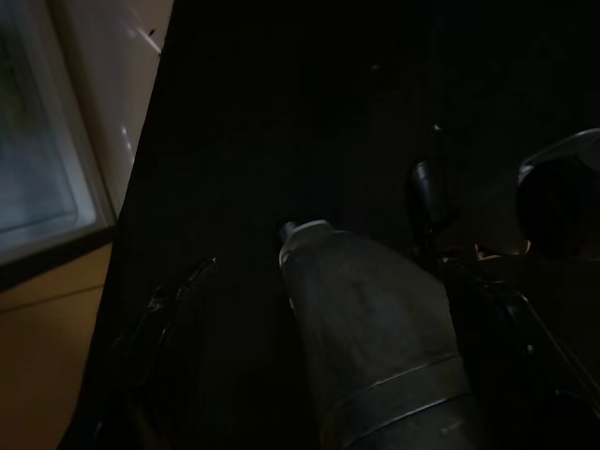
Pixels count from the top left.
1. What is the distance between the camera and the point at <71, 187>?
48.9cm
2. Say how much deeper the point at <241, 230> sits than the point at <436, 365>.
50.3cm
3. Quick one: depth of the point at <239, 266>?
62.0cm
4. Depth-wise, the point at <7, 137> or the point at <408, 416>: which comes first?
The point at <408, 416>
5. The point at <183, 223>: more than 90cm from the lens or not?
No
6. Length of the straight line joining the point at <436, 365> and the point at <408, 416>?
1.8cm
